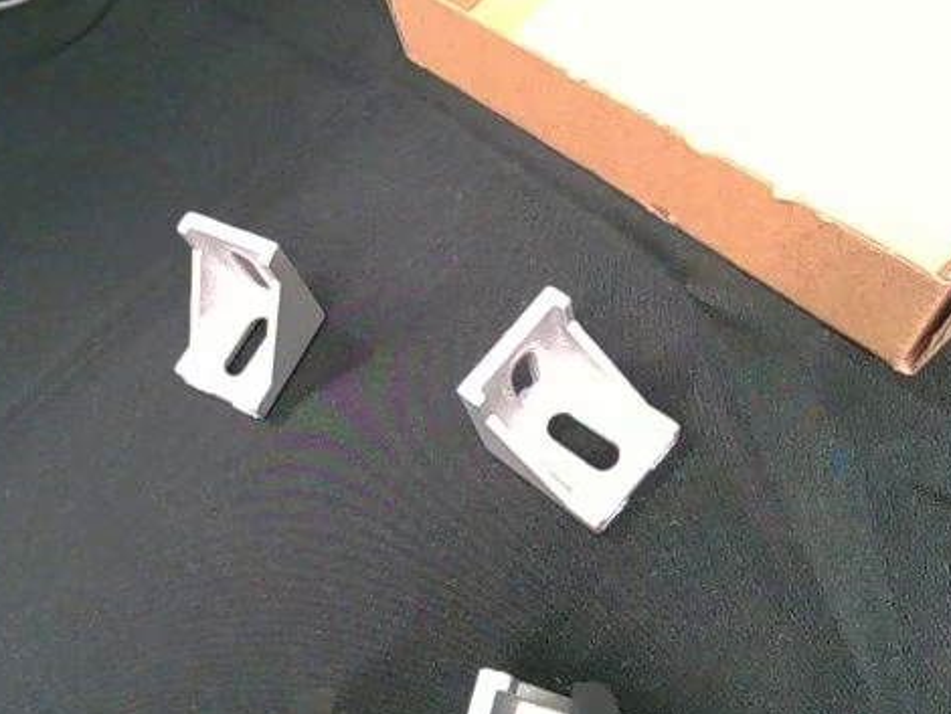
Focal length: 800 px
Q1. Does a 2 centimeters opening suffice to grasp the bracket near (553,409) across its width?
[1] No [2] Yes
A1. 1

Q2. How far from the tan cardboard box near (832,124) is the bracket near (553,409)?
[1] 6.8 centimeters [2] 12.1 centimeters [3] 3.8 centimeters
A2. 2

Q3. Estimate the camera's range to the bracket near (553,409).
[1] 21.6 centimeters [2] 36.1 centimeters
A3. 1

